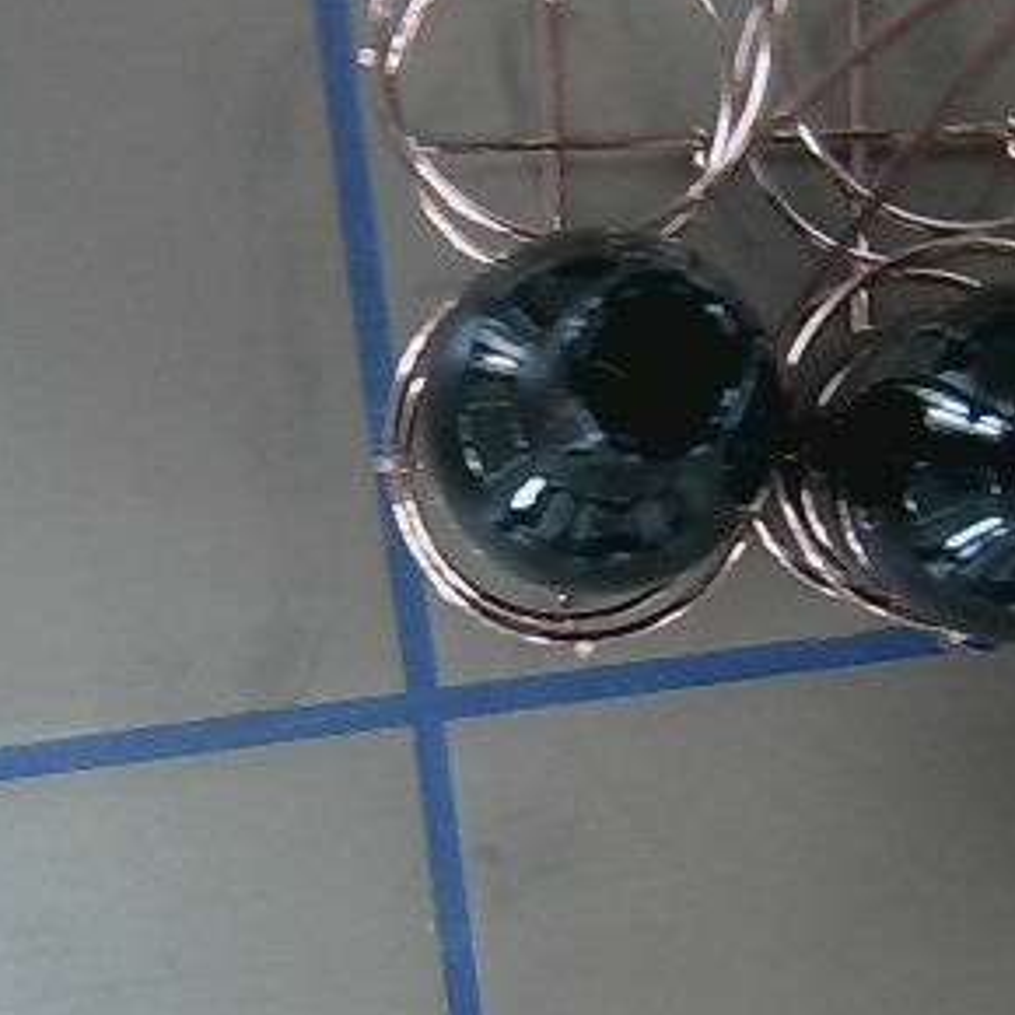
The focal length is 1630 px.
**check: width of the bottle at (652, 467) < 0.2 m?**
yes

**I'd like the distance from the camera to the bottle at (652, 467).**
0.301 m

